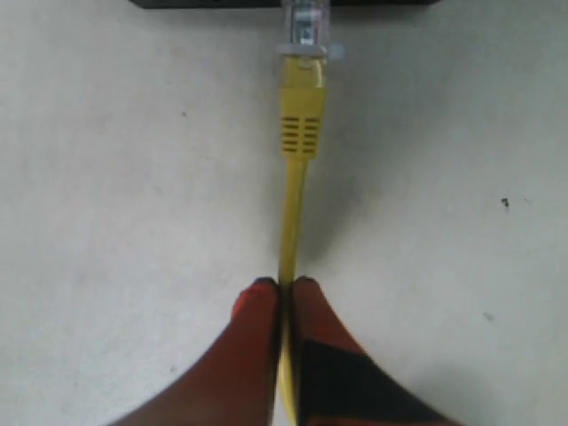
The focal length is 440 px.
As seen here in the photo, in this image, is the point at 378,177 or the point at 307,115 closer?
the point at 307,115

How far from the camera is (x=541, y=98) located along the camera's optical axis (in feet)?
0.43

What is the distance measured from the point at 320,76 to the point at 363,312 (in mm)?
79

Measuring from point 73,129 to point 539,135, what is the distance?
13.9 cm

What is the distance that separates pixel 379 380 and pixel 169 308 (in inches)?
3.47

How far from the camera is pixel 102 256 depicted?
0.453 feet

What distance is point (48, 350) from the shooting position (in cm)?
14.4

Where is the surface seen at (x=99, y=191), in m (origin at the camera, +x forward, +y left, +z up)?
(0.134, 0.055, 0.001)

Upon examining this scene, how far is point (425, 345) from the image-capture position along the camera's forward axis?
0.484 ft

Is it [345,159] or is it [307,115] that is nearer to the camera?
[307,115]

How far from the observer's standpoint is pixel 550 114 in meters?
0.13

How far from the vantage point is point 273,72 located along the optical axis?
12.8cm

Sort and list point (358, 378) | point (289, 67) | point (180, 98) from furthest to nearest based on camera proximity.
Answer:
point (180, 98), point (289, 67), point (358, 378)

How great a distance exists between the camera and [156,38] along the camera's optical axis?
125 mm

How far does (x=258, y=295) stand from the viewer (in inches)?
3.98

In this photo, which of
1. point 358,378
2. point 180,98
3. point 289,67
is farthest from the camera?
point 180,98

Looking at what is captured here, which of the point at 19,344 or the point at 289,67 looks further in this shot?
the point at 19,344

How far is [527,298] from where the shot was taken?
145 millimetres

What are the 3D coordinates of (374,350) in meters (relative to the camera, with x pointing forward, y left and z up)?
(0.147, -0.031, -0.053)

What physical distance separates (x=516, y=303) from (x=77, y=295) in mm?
142

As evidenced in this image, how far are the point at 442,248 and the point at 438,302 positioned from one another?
0.02m

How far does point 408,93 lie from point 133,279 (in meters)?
0.10

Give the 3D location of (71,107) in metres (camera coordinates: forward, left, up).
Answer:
(0.128, 0.061, 0.025)
